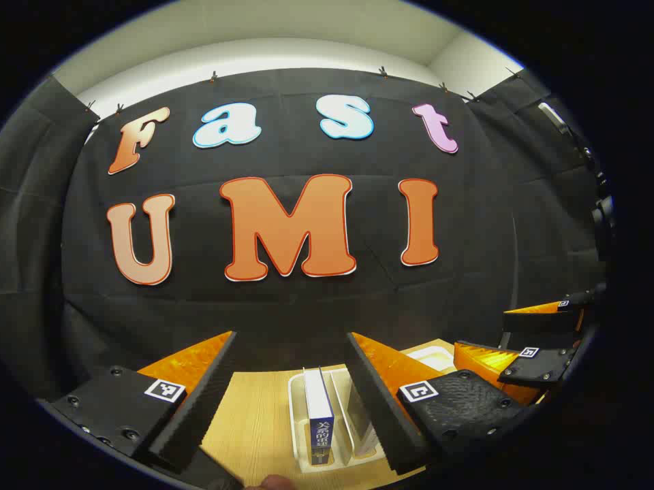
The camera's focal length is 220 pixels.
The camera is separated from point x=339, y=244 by 62.8 cm.
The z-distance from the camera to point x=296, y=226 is 60.3 cm.
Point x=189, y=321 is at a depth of 55.4 cm.
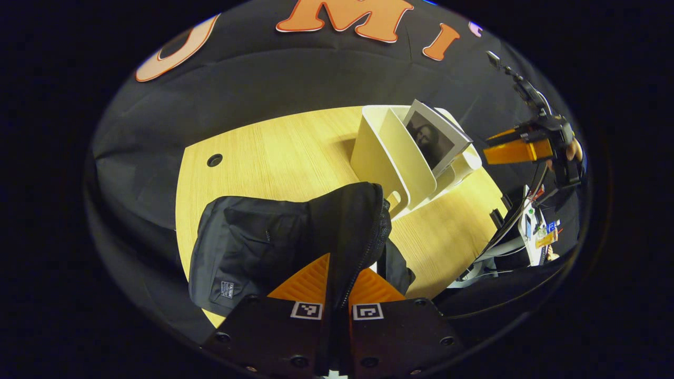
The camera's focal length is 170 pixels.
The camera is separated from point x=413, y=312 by 5.6 cm.
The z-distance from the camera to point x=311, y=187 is 41.7 cm.
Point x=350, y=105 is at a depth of 60.3 cm.
